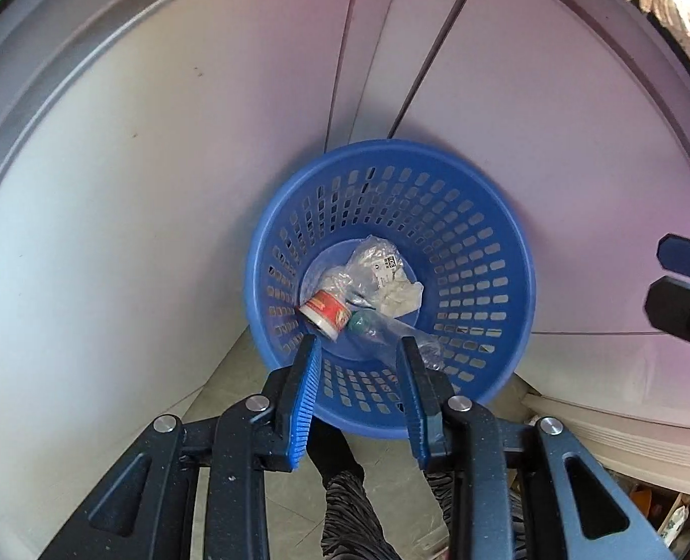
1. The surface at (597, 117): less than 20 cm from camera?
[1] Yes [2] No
[1] Yes
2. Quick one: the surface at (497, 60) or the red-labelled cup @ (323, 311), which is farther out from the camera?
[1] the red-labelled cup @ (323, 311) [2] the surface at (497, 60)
[1] the red-labelled cup @ (323, 311)
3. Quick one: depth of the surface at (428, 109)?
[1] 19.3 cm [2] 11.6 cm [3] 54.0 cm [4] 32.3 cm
[1] 19.3 cm
